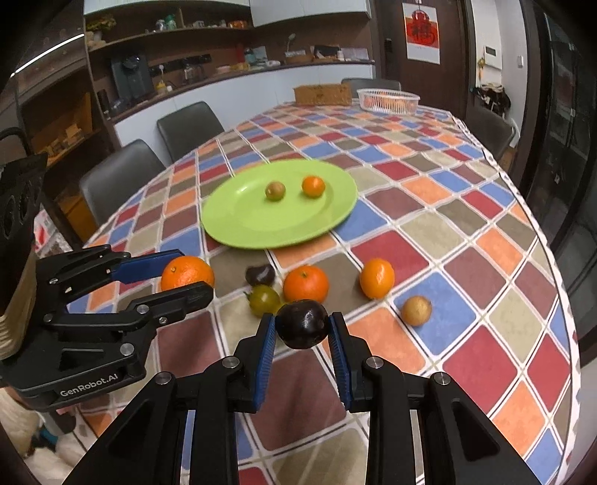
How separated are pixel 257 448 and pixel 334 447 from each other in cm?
5.6

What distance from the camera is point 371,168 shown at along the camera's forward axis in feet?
1.242

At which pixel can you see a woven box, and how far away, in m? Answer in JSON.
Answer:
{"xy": [323, 94], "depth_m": 0.834}

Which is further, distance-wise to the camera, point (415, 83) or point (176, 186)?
point (415, 83)

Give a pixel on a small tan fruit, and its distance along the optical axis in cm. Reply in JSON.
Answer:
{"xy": [417, 310], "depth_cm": 16.7}

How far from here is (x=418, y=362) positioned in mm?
157

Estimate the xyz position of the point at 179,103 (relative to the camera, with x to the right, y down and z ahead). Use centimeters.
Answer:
(-68.3, -85.7, 93.5)

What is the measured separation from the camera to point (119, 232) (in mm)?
360

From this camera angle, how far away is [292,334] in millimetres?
110

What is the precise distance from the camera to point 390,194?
0.316 metres

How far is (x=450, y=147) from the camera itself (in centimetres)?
45.1

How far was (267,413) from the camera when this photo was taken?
0.473 ft

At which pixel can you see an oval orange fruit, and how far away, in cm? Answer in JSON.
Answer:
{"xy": [376, 279], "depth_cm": 19.1}

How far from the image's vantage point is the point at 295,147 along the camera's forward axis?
488 millimetres

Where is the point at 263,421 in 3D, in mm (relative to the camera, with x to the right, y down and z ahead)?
(-29, 124, 140)

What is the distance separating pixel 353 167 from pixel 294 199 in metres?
0.147

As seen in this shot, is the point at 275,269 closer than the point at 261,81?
Yes

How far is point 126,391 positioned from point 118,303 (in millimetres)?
130

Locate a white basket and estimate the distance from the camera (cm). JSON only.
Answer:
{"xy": [387, 100], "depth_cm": 68.7}

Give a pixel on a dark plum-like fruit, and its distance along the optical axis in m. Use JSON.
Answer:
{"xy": [303, 323], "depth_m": 0.110}

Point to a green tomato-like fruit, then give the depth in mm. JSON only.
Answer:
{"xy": [264, 298], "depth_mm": 193}

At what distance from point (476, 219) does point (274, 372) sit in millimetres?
328

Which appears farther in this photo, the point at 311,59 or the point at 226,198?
the point at 311,59
